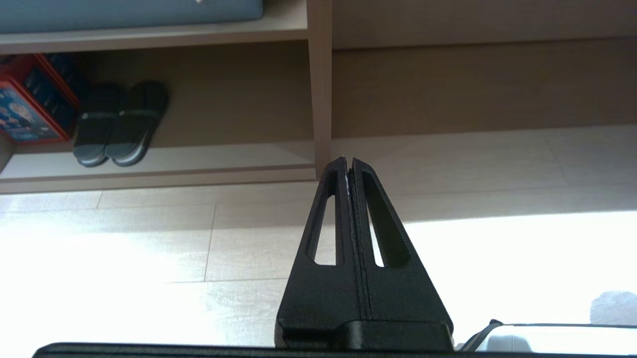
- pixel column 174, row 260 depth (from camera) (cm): 75
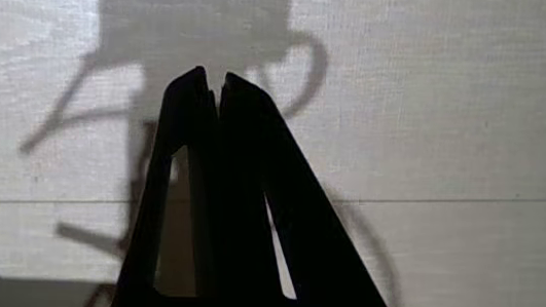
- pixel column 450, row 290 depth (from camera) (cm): 55
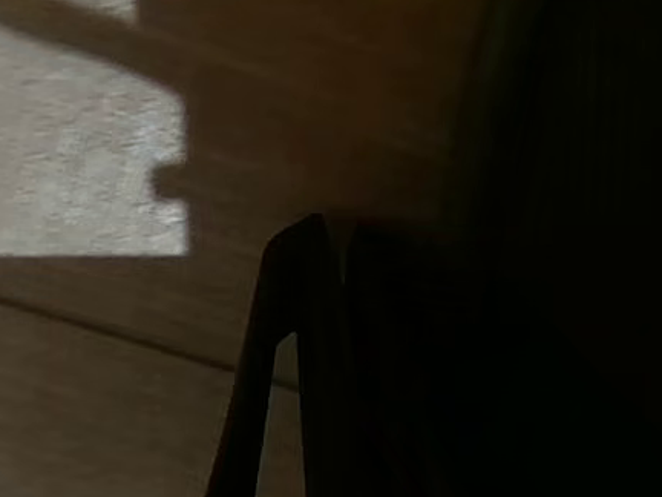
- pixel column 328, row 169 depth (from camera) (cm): 10
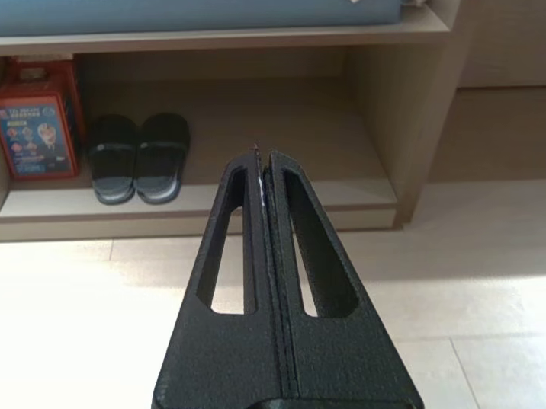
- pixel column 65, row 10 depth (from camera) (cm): 68
